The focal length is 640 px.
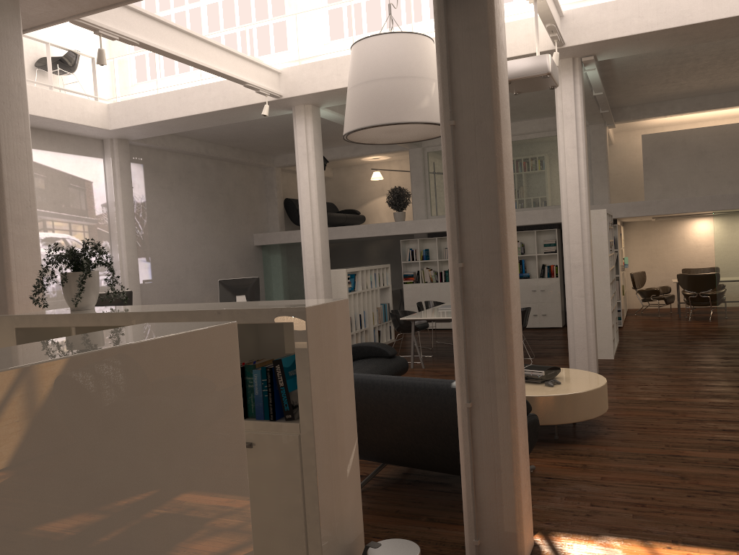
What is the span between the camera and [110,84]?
46.3 ft

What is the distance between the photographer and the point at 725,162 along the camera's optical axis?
15.2 m

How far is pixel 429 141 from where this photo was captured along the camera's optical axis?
17550 mm

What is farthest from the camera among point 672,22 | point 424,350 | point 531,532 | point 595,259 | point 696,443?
point 424,350

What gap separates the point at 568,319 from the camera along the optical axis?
10.2 m

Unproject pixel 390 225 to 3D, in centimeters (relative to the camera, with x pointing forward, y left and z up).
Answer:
(1718, -57, 140)

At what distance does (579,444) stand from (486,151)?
157 inches

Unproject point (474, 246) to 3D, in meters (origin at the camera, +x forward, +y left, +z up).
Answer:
(4.28, -0.70, 0.21)

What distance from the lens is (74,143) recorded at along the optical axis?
43.2 ft

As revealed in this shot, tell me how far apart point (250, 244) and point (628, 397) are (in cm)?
1256

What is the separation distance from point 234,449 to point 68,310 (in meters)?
2.37

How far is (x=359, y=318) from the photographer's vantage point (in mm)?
13323

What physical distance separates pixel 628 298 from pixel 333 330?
1763cm

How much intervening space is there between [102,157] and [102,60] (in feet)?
22.3

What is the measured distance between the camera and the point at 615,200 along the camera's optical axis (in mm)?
19403

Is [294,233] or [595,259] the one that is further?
[294,233]

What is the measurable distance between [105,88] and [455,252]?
40.1 feet

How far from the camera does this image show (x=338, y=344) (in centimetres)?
380

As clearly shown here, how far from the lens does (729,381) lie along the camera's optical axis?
9240 mm

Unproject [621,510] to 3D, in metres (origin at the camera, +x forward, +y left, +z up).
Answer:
(5.13, -2.01, -1.86)

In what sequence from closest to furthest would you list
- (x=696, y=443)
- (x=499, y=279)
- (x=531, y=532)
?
1. (x=499, y=279)
2. (x=531, y=532)
3. (x=696, y=443)

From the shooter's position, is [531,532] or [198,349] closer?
[198,349]
